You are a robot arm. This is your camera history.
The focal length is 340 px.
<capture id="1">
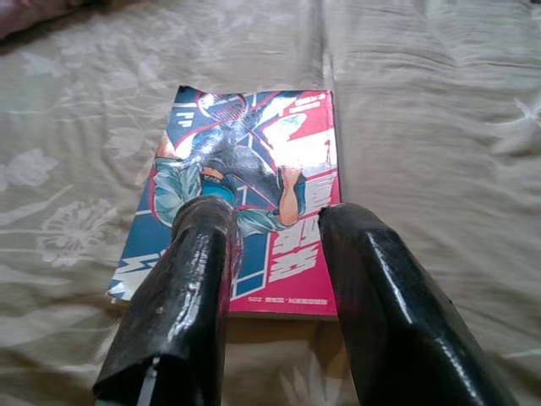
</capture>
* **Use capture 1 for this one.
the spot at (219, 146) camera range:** 279 mm
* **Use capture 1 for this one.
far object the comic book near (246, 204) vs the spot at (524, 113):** the spot at (524, 113)
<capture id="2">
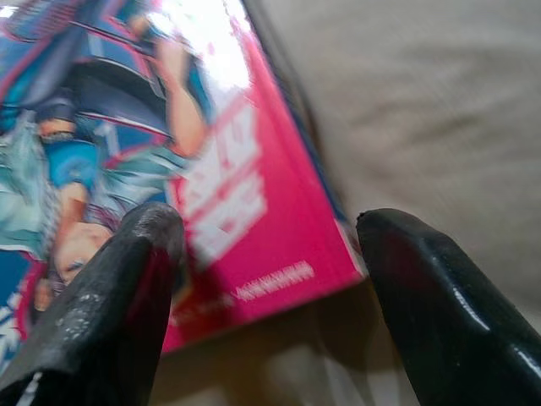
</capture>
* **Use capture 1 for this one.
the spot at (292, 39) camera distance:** 391 mm
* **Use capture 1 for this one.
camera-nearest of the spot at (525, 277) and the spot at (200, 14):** the spot at (525, 277)
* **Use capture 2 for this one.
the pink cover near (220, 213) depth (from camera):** 110 mm
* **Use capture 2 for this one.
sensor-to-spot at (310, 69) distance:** 136 mm
